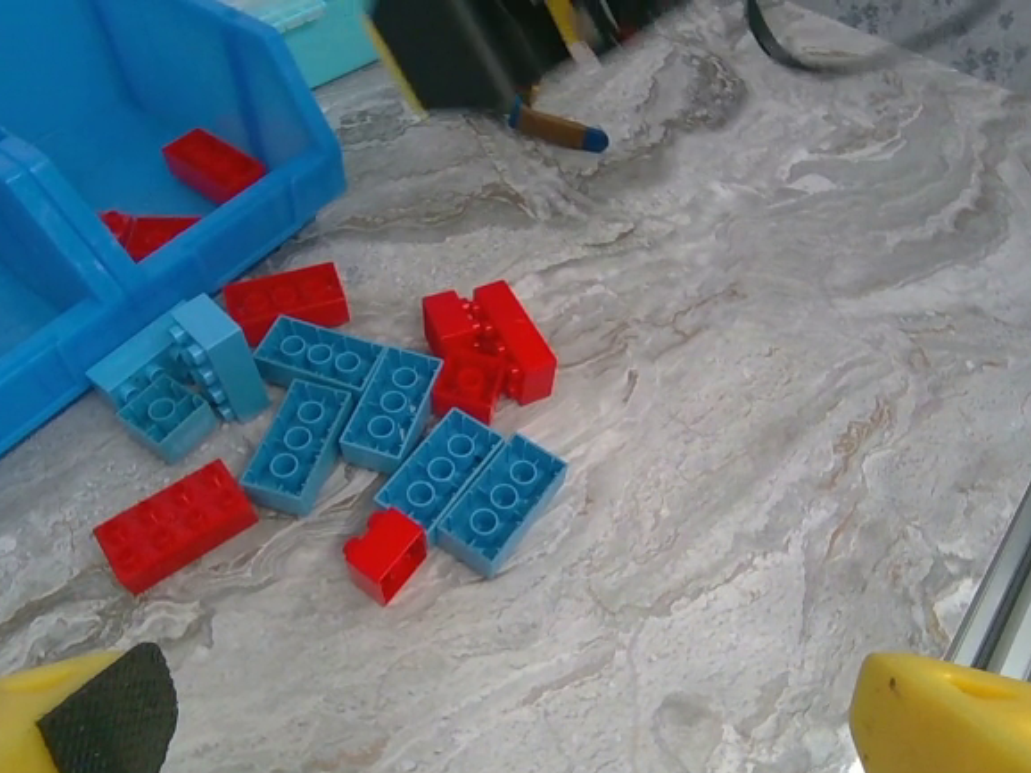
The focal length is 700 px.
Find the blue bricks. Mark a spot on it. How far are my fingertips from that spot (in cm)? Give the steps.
Where the fingertips would meet: pixel (505, 693), depth ≈ 9.3 cm
Blue bricks: pixel (389, 402), depth ≈ 36.2 cm
Ahead = object depth − fingertip depth = 36.2 − 9.3 = 26.9 cm
Right of the fingertips ≈ -5.6 cm
Down from the fingertips ≈ -4.9 cm
Distance = √(ahead² + right² + down²) = √(26.9² + (-5.6)² + (-4.9)²) = 27.9 cm
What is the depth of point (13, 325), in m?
0.396
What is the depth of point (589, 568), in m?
0.333
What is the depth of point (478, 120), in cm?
52.3
